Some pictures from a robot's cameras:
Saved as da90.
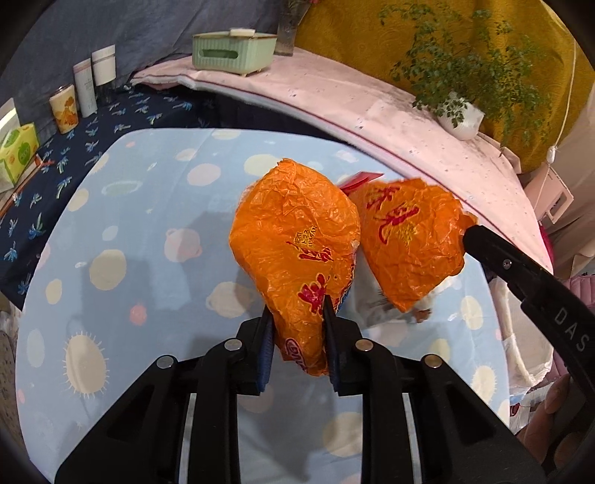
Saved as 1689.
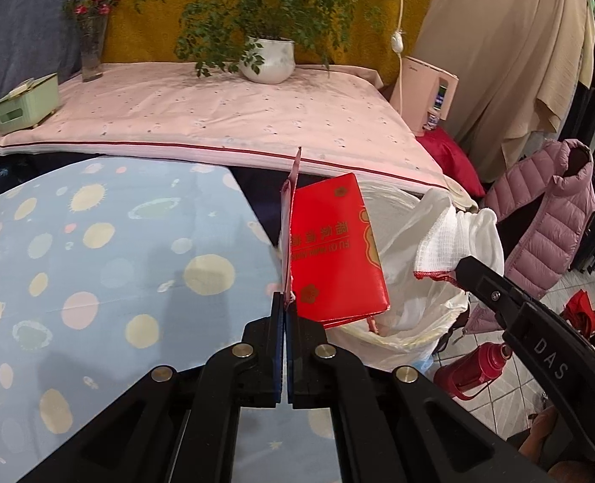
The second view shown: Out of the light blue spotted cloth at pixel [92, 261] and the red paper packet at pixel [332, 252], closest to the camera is the red paper packet.
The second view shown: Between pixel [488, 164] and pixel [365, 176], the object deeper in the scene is pixel [488, 164].
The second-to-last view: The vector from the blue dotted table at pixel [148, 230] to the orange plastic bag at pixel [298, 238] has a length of 18.7cm.
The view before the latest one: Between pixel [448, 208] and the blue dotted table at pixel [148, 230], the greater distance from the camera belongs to the blue dotted table at pixel [148, 230].
